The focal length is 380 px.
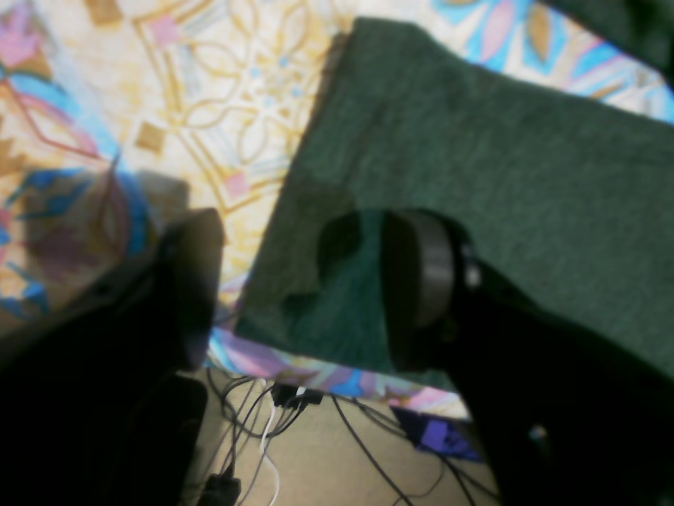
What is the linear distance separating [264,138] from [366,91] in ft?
0.11

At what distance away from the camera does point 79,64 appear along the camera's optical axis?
0.10m

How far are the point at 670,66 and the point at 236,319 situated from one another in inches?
7.03

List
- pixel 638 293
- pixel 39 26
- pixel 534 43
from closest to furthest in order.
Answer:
pixel 39 26 < pixel 534 43 < pixel 638 293

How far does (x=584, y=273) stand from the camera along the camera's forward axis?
6.23 inches

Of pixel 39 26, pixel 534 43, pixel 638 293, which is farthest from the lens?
pixel 638 293

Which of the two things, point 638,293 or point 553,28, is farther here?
point 638,293

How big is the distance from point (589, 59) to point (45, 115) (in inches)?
6.73

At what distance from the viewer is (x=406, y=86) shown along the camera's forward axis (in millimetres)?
117

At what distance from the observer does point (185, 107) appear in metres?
0.10

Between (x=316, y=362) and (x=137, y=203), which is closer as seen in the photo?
(x=137, y=203)

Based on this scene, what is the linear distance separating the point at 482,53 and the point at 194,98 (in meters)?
0.09

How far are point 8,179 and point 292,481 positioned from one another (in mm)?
1133

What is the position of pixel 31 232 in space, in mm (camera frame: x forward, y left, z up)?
(101, 85, 6)

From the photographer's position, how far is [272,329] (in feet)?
0.41

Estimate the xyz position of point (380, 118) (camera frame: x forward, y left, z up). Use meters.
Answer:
(0.118, -0.013, 0.041)

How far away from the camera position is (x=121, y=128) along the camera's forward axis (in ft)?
0.33

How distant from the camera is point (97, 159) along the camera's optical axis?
0.334ft

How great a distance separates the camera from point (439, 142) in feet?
0.41

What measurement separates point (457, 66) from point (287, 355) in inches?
4.27

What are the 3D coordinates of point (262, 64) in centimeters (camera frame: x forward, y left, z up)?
(10.8, 2.1, 5.4)

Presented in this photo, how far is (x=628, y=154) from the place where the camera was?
150 mm
